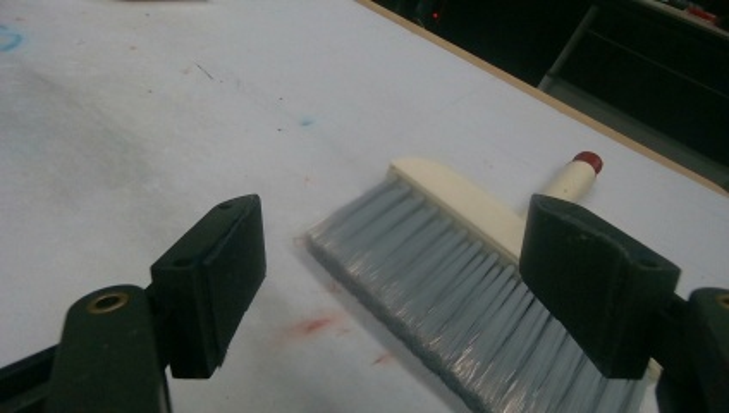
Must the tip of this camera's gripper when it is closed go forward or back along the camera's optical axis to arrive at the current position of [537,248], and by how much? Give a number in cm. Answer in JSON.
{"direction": "back", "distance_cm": 2.1}

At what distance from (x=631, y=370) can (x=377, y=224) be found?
0.417 ft

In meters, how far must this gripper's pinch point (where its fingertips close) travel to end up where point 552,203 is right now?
0.04

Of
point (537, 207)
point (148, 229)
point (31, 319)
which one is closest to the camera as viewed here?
point (537, 207)

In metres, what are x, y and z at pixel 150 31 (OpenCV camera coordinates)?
(-0.167, -0.136, 0.290)

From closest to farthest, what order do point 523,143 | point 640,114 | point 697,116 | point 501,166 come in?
1. point 501,166
2. point 523,143
3. point 697,116
4. point 640,114

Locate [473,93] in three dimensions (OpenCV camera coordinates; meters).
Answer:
(0.111, -0.113, 0.377)

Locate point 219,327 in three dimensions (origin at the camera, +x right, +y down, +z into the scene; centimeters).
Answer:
(-2.8, 2.3, 7.2)

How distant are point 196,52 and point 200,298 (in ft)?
0.91

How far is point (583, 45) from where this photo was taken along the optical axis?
140.7 centimetres

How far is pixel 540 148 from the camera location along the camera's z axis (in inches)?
12.86

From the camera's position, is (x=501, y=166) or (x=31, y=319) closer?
(x=31, y=319)

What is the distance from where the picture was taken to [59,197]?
0.538 ft

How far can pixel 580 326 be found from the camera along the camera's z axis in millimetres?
79

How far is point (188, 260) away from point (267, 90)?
0.755ft

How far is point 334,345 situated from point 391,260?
0.155 ft

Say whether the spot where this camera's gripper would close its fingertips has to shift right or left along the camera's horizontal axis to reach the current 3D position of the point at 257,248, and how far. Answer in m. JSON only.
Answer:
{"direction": "left", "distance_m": 0.036}

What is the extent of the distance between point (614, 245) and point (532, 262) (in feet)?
0.08

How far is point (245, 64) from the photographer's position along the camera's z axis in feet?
0.96

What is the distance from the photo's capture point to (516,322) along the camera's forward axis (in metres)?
0.17

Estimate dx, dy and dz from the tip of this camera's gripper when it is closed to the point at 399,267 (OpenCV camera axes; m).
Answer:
(0.008, 0.022, 0.063)

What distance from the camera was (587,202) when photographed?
11.20 inches

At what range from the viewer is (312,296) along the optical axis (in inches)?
6.43

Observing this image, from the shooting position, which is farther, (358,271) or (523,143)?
(523,143)

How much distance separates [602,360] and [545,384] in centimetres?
9.3

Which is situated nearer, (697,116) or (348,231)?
(348,231)

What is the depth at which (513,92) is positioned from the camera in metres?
0.41
